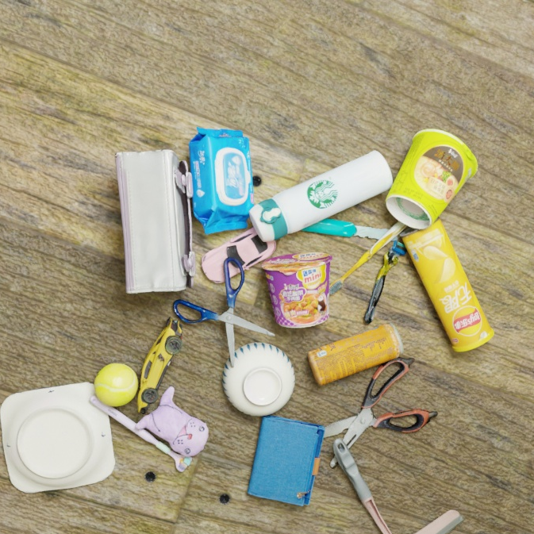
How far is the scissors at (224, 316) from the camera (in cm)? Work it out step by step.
Edges: (231, 257), (269, 336)
Actual size across the view ≈ 13.4 cm
Size in pixels = √((269 − 231)² + (336 − 257)²) = 88 px
Focal length ≈ 730 px
Depth = focal length × actual size ÷ size in pixels = 730 × 13.4 ÷ 88 = 111.2 cm
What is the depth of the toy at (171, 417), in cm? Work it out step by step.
Edges: (156, 408), (202, 450)
Actual size across the view ≈ 9.8 cm
Size in pixels = √((202 − 156)² + (450 − 408)²) = 62 px
Depth = focal length × actual size ÷ size in pixels = 730 × 9.8 ÷ 62 = 115.4 cm
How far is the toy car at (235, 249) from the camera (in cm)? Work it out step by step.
Edges: (207, 277), (274, 240)
Actual size across the view ≈ 12.0 cm
Size in pixels = √((274 − 207)² + (277 − 240)²) = 77 px
Depth = focal length × actual size ÷ size in pixels = 730 × 12.0 ÷ 77 = 113.8 cm
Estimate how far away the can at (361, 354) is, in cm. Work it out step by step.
Edges: (311, 369), (400, 337)
Actual size across the view ≈ 15.1 cm
Size in pixels = √((400 − 311)² + (369 − 337)²) = 95 px
Depth = focal length × actual size ÷ size in pixels = 730 × 15.1 ÷ 95 = 116.0 cm
